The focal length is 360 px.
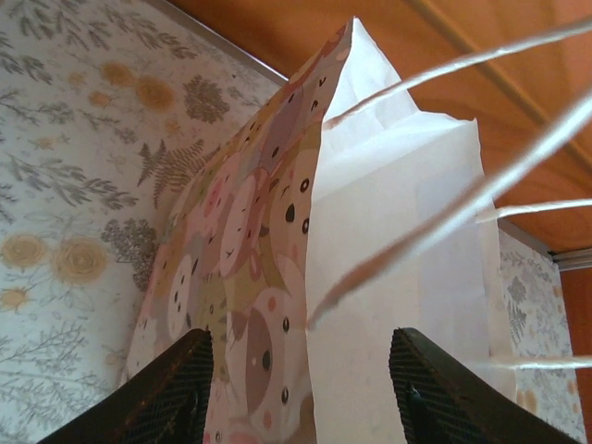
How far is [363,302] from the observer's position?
25.1cm

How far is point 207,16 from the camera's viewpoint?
47.3 centimetres

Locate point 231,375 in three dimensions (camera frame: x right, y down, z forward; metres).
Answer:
(-0.024, 0.058, 0.136)

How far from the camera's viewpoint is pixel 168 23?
1.405 ft

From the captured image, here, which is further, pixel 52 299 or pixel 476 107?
pixel 476 107

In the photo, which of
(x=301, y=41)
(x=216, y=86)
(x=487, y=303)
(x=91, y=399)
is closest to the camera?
(x=487, y=303)

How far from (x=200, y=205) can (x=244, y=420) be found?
0.514ft

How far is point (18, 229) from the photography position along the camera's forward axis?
29.1cm

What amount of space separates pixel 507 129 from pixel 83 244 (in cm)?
61.9

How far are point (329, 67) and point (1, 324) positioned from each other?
11.81 inches

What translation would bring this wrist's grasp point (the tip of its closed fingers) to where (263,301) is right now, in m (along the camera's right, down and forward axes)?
(-0.014, -0.004, 0.034)

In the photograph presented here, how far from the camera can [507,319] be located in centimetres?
17.9

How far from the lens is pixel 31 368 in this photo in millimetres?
273

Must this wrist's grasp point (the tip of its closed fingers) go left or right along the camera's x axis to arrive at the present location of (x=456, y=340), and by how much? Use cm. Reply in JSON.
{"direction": "right", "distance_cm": 8.4}

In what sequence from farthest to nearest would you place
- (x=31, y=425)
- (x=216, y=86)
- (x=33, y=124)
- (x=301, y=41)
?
(x=301, y=41)
(x=216, y=86)
(x=33, y=124)
(x=31, y=425)

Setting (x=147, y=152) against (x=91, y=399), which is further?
(x=147, y=152)

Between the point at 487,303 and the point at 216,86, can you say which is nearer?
the point at 487,303

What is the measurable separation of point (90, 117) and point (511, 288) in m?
0.771

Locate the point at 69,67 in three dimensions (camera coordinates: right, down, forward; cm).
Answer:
(-22.2, -15.1, 34.9)

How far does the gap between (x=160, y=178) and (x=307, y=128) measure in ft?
0.879

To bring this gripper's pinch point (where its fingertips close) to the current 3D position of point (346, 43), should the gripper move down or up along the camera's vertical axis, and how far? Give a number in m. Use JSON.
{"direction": "up", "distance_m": 0.115}

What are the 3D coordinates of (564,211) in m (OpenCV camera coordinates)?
(0.569, -0.021, 0.757)

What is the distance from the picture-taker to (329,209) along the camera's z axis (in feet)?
0.966

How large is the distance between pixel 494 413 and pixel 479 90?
1.867 ft

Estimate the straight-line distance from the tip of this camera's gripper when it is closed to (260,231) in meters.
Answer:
0.061

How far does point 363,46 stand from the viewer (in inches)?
6.86

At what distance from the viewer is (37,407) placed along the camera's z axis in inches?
10.58
